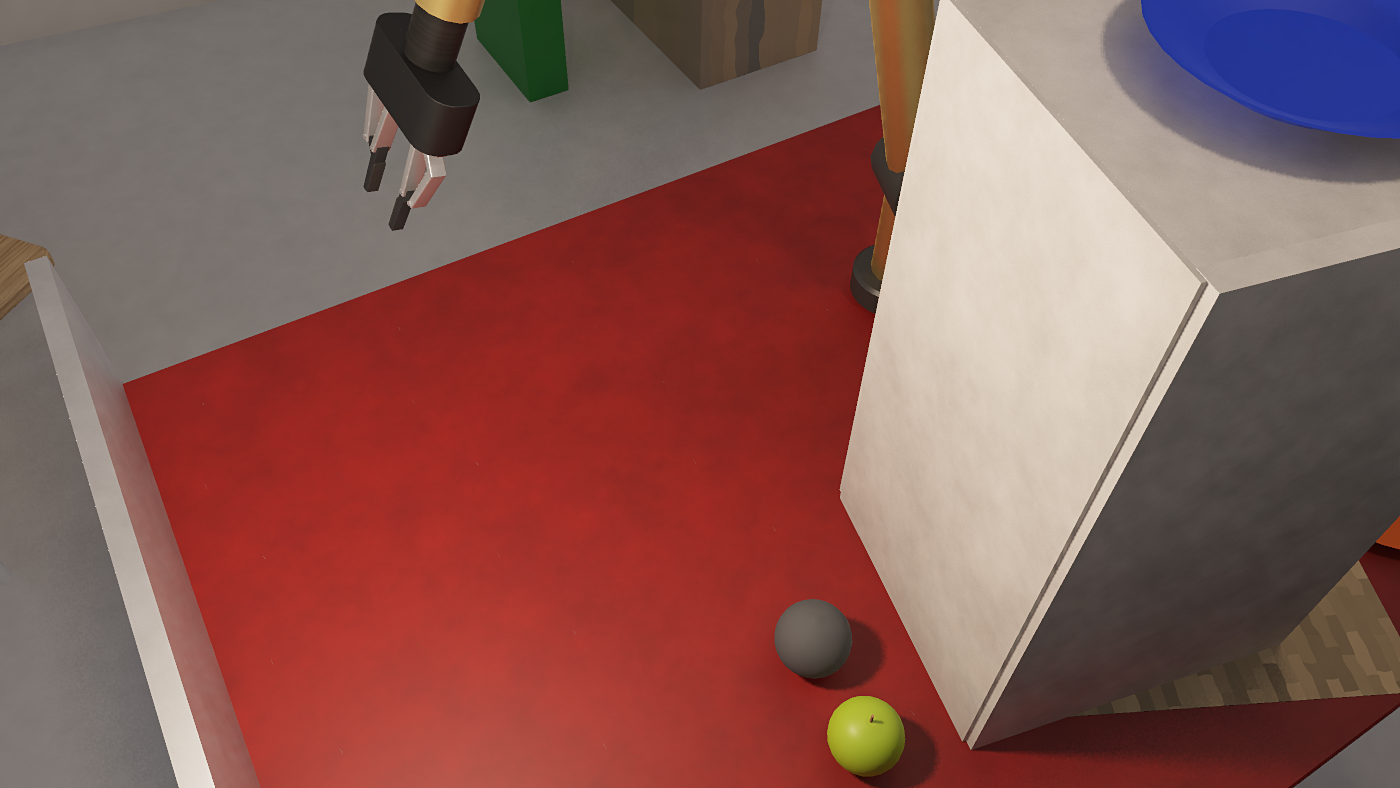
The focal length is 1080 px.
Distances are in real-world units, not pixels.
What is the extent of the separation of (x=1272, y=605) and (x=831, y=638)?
1.169 feet

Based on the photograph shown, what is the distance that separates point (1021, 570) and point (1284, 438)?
18.4 cm

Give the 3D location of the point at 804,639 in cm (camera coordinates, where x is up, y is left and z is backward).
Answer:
(-20.4, -8.7, -90.1)

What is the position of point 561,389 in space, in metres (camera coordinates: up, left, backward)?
(0.005, 0.147, -1.149)

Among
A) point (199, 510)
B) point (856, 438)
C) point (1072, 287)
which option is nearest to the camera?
point (1072, 287)

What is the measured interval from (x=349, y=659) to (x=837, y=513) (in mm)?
468

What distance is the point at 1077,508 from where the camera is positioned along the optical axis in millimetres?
646

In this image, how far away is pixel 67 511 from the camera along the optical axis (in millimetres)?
2068

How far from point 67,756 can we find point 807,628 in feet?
4.822

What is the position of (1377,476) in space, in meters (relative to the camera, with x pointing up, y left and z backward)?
(-0.056, -0.459, -0.734)

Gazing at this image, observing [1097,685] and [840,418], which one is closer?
[1097,685]

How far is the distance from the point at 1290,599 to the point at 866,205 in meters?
0.674

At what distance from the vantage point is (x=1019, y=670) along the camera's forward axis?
0.793 m

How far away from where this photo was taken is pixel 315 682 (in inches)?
36.76

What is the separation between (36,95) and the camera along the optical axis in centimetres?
290.6

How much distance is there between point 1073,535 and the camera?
0.664 m

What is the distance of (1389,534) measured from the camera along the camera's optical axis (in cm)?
103.4

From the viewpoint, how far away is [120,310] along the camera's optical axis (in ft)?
7.895

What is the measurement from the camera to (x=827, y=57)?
3088 mm

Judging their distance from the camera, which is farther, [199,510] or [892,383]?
[199,510]

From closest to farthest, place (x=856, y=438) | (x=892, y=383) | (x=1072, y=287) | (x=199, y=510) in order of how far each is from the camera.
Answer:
(x=1072, y=287) → (x=892, y=383) → (x=856, y=438) → (x=199, y=510)

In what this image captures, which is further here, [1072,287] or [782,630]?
[782,630]

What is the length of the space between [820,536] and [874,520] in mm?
70
